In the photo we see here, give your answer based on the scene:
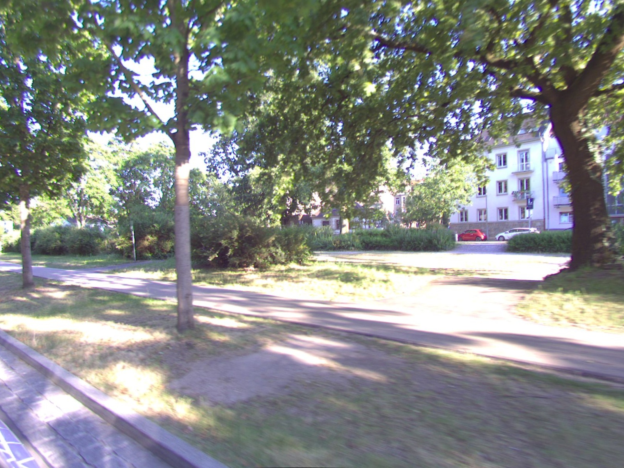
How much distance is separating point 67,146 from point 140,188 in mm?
71542

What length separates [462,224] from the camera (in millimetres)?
53690

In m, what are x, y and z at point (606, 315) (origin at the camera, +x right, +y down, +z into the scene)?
(4.07, 1.10, 5.50)

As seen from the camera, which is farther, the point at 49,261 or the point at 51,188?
the point at 49,261

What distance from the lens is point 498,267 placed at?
53.4ft

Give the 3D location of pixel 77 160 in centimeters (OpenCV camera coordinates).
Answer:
(-697, -211, 1138)

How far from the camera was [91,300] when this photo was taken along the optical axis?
863cm

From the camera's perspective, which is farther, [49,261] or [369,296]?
[49,261]

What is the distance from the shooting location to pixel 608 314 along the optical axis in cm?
560

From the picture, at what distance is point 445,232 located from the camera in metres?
29.9

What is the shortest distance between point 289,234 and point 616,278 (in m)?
8.49

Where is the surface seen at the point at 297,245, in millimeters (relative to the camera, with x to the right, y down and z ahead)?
(-494, 388, 13061)

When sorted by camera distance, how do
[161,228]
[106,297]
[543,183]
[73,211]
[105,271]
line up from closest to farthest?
[106,297] < [105,271] < [161,228] < [543,183] < [73,211]

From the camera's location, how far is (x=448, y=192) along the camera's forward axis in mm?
35919

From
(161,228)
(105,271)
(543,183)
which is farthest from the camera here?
(543,183)

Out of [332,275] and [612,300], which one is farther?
[332,275]

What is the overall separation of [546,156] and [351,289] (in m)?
46.4

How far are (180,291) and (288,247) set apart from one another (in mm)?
4432

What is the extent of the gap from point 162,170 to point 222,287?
72.5 m

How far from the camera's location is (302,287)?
30.7ft

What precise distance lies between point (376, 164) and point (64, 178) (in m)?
8.43

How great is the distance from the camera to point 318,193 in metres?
10.1

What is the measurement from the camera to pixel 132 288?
1048 centimetres
